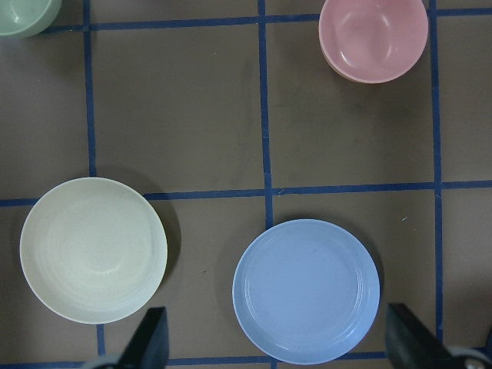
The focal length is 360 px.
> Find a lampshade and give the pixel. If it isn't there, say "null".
null
